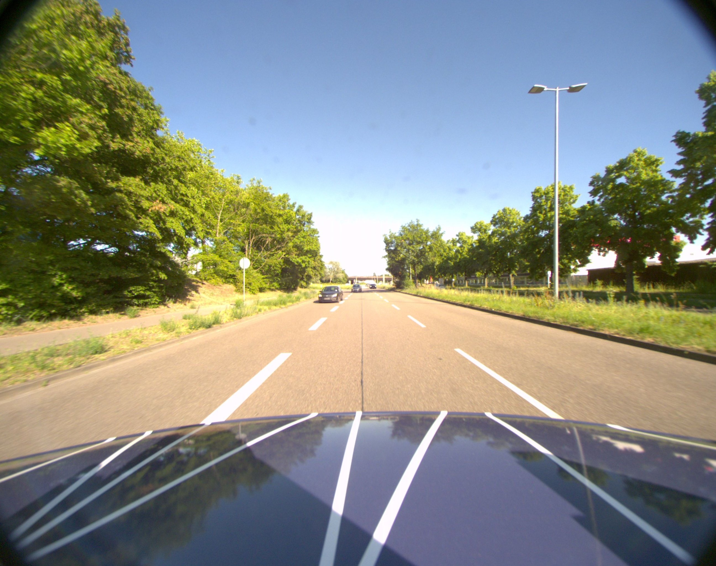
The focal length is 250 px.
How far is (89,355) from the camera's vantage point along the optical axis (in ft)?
17.0

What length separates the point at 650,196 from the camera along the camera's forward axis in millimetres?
22716

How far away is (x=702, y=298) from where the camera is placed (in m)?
19.6

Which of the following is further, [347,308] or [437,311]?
[347,308]

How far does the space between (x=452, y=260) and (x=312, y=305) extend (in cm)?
6154

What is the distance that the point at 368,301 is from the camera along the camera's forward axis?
23.0 m

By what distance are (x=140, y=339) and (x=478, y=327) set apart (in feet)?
36.0

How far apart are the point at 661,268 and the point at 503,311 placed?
2934 cm

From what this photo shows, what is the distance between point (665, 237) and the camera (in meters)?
23.3

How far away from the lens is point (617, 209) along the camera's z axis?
24.1m

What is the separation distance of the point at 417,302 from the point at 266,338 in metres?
14.9

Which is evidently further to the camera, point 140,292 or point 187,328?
point 140,292

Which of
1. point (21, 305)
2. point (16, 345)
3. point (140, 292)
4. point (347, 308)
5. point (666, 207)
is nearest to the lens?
point (16, 345)

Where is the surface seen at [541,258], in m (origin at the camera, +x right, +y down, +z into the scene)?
(25.65, -3.85, 35.36)

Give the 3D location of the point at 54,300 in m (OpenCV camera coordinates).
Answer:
(-9.68, 0.47, 7.98)

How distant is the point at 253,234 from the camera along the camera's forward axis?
1035 inches

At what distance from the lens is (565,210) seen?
34.7 metres

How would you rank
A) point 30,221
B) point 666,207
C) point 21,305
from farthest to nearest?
1. point 666,207
2. point 21,305
3. point 30,221

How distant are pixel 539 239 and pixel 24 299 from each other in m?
44.5

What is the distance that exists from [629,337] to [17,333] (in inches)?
649

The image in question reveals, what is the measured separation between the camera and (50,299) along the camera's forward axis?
7.90m

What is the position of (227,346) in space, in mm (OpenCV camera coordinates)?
(-3716, 1706, 7077)

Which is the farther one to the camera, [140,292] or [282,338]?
[140,292]
